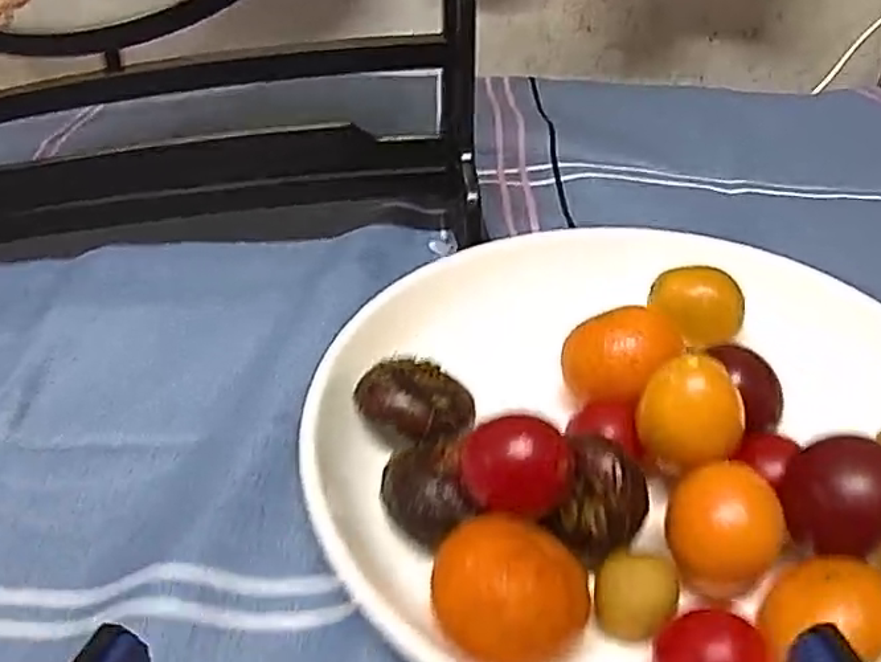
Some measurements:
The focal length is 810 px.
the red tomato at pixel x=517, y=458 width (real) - 0.031m.
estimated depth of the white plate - 0.341m.
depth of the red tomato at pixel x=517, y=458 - 0.223m.
